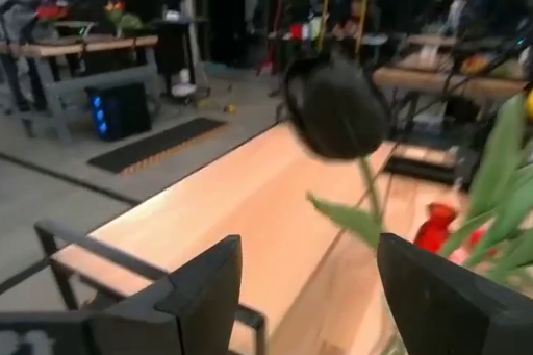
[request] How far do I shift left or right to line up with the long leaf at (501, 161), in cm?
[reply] right by 13.3 cm
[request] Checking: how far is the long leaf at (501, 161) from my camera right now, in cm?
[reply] 22.0 cm
